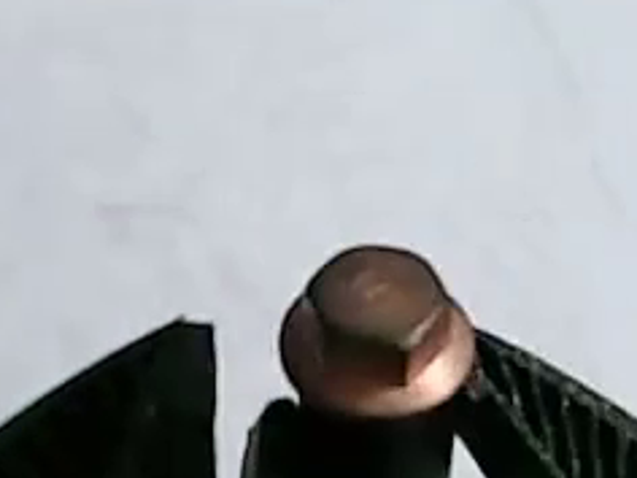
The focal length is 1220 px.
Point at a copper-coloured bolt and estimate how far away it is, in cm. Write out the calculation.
Pixel: (373, 338)
Edges: (282, 332), (471, 332)
Span in pixels = 471 - 282 = 189 px
Actual span ≈ 1.9 cm
Depth = focal length × actual span / span in pixels = 1220 × 1.9 / 189 = 12.3 cm
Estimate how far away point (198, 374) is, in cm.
13.0
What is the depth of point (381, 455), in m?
0.123
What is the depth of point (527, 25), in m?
0.332
